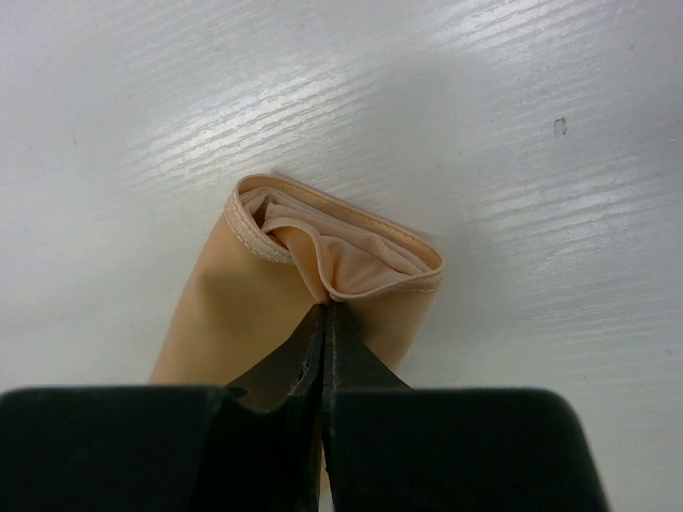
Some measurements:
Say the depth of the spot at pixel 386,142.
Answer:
5.2 in.
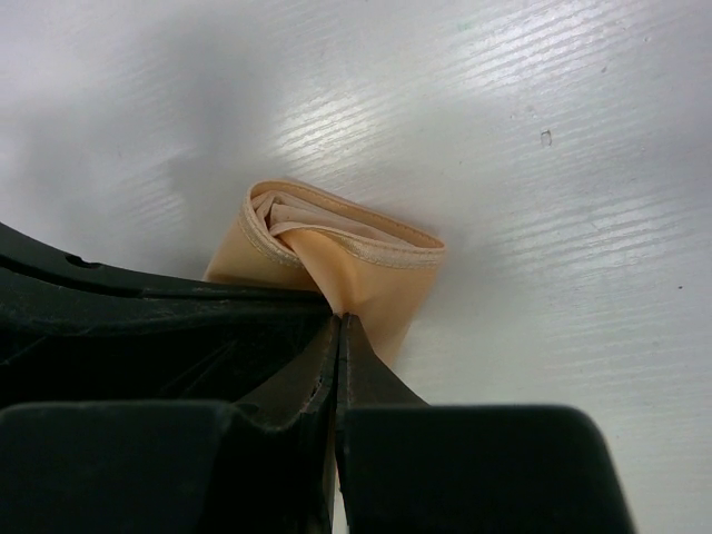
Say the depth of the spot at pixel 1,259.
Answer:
4.3 in.
